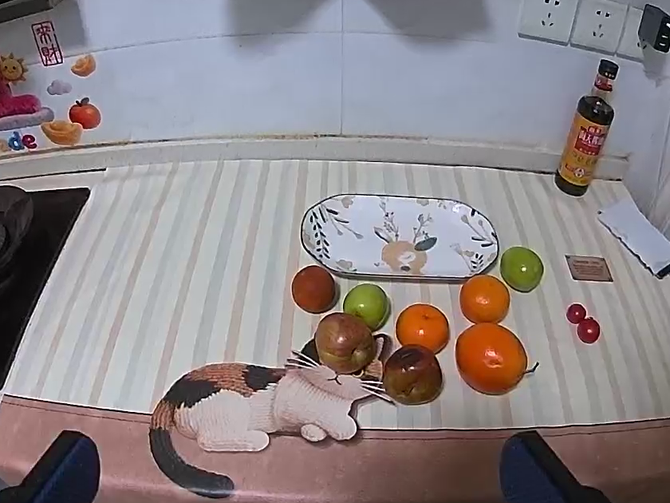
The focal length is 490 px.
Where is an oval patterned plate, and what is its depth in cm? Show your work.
Position in the image: (362, 236)
Opposite edges: (300, 232), (498, 242)
Apparent size = √((498 − 300)² + (242 − 232)²) = 198 px
True size ≈ 27.4 cm
Distance = focal length × true size ÷ apparent size = 490 × 27.4 ÷ 198 = 67.8 cm
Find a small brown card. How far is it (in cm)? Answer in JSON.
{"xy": [588, 269], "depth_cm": 62.2}
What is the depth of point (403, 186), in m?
0.74
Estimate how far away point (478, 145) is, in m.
0.74
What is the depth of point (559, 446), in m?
0.46
